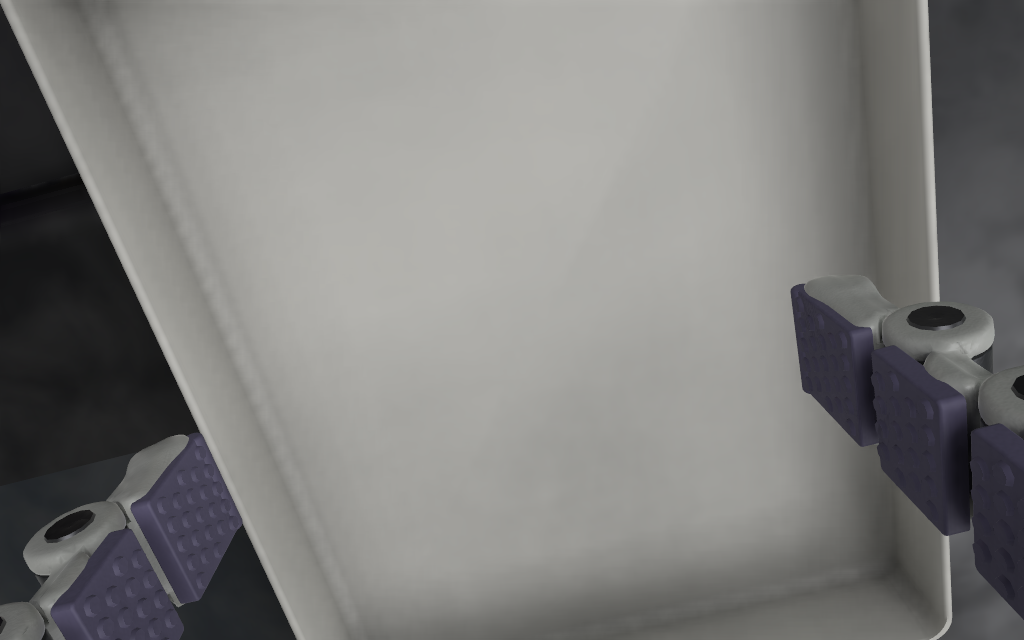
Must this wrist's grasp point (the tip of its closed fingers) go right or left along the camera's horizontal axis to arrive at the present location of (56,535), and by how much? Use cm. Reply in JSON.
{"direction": "left", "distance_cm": 7.1}

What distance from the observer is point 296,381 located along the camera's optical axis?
259 millimetres

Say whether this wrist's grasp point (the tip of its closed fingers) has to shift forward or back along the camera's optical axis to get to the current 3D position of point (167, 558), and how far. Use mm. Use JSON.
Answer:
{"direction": "back", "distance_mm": 18}

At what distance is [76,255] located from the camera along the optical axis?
0.243 metres

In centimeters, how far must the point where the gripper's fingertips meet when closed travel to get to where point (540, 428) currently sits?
12.3

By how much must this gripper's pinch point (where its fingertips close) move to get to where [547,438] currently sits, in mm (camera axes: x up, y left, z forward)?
(-25, -15, 122)

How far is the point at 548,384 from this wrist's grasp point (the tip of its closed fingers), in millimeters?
115

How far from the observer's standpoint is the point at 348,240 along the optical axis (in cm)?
24.2

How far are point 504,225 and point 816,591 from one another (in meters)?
0.191

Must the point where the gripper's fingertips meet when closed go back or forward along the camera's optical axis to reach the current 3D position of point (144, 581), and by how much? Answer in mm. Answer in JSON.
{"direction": "back", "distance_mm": 29}

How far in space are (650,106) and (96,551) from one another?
18.6 cm

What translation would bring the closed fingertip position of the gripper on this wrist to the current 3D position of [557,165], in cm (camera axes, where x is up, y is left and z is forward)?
(6.6, -1.6, 8.6)

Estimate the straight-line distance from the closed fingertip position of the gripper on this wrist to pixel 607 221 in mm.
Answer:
111

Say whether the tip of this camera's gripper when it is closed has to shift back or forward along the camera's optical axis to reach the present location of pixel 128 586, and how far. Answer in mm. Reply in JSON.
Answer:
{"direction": "back", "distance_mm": 33}

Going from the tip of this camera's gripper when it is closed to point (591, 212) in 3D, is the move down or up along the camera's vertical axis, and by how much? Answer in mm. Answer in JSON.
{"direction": "up", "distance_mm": 52}

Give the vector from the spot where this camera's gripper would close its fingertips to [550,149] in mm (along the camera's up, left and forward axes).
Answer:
(70, -14, 85)

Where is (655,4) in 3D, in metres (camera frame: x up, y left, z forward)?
(0.092, -0.042, 0.219)

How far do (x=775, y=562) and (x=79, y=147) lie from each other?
0.276 metres

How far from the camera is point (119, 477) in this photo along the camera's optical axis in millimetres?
274

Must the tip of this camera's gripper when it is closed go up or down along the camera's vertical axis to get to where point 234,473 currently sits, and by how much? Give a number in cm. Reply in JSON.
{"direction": "down", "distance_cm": 3.0}
